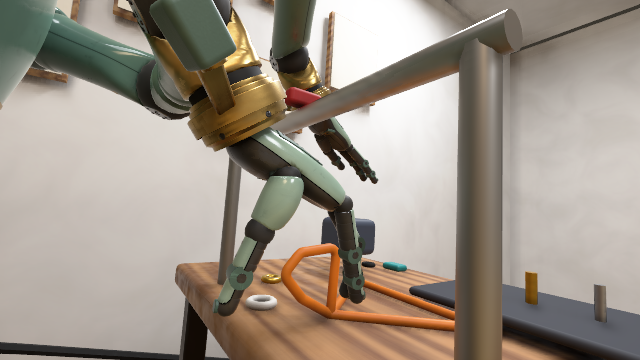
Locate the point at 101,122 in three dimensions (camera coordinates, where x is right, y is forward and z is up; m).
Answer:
(-0.911, 1.229, 0.240)

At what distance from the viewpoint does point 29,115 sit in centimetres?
110.4

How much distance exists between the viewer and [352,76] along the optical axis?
1957mm

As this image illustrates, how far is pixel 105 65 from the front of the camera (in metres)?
0.34

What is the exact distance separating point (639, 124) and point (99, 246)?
407.5 centimetres

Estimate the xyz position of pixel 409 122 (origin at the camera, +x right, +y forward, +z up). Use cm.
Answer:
(72.4, 238.3, 46.5)

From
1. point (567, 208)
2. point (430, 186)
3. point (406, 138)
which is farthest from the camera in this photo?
point (567, 208)

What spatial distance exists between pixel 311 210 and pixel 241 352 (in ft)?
4.80

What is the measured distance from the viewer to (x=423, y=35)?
8.348 feet

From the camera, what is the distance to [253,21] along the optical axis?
1641mm

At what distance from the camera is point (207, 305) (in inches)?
18.53

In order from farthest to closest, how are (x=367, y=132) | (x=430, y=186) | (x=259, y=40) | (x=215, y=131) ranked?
(x=430, y=186) > (x=367, y=132) > (x=259, y=40) > (x=215, y=131)

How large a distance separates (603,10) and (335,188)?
4.01m

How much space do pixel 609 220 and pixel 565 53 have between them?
1.76 metres

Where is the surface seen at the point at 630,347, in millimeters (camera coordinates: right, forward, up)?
(329, 312, -177)

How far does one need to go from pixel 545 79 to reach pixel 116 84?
410.7cm

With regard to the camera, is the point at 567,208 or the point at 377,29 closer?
the point at 377,29

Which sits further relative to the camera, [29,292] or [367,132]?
[367,132]

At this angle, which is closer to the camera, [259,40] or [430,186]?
[259,40]

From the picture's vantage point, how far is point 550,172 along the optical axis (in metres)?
3.12

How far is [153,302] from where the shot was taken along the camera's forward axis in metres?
1.31

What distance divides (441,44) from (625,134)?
3677 mm

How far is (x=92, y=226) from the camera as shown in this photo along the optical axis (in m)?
1.20
